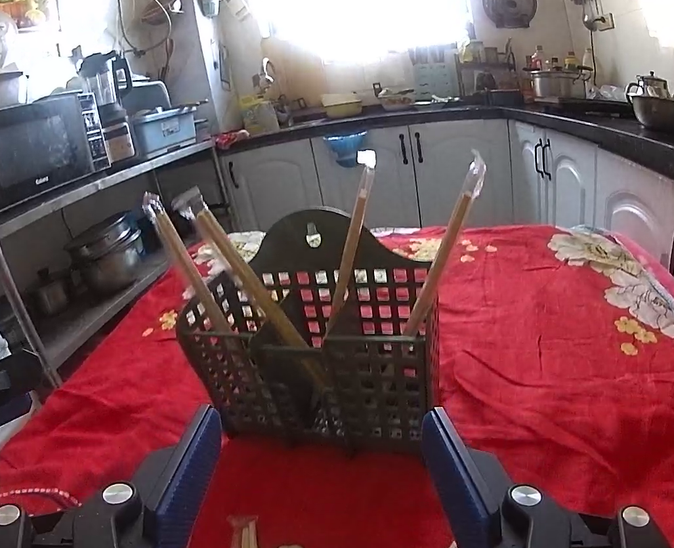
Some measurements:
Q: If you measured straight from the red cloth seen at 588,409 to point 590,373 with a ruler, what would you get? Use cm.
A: 5.0 centimeters
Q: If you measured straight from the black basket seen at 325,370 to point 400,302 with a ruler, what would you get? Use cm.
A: 7.8 centimeters
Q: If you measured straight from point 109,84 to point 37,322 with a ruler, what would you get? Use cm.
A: 82.1 centimeters
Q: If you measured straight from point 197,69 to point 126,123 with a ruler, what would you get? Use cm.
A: 85.1 centimeters
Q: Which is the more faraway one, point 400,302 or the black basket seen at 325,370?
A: Point 400,302
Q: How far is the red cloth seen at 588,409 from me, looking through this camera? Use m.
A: 0.245 meters
